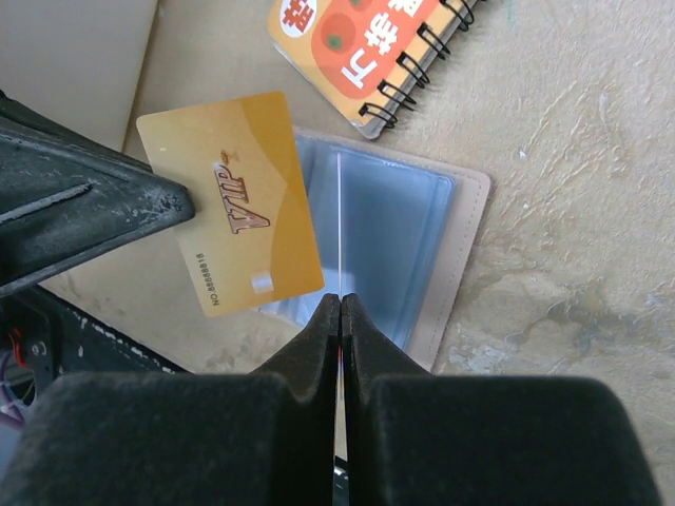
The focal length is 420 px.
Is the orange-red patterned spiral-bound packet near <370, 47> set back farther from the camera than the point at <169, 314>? No.
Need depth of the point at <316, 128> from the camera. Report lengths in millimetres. 202 mm.
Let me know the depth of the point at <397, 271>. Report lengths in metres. 0.192 m.
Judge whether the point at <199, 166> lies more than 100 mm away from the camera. Yes.
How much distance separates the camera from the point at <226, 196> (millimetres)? 157 mm.
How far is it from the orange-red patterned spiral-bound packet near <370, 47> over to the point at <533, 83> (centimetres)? 6.5 cm.
